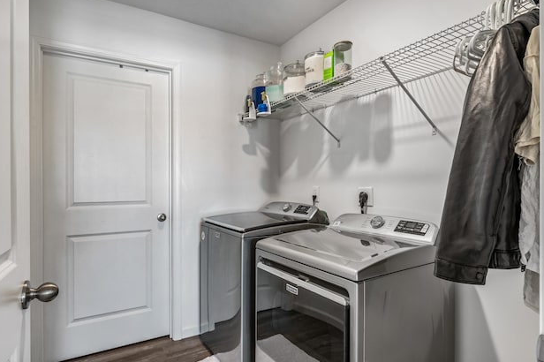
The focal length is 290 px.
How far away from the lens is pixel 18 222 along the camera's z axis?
62cm

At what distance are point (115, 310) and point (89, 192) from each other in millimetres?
862

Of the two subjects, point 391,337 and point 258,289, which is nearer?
point 391,337

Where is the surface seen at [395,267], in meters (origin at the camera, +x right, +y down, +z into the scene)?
(0.48, 0.34, 1.14)

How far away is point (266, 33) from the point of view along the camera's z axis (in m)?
2.48

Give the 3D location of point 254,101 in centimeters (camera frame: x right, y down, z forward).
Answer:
(-14, -62, 229)

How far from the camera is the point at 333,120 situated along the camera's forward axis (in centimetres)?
210

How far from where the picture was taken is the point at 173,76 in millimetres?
2248

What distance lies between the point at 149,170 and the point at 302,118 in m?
1.28

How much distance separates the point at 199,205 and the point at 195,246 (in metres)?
0.33

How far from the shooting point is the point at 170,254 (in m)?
2.27

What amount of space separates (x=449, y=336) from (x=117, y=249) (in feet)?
6.83

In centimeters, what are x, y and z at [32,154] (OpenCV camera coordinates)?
(-147, -16, 178)

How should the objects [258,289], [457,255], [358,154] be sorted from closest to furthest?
[457,255] → [258,289] → [358,154]

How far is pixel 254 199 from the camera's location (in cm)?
258

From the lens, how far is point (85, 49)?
195 centimetres

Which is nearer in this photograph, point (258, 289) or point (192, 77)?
point (258, 289)

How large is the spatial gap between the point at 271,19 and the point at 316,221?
61.8 inches

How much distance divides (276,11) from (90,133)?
1588mm

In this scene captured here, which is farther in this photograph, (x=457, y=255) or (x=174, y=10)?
(x=174, y=10)

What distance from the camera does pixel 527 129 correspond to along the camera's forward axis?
684mm

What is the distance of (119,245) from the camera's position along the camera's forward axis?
2.10 m

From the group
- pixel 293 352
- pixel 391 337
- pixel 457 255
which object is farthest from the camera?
pixel 293 352
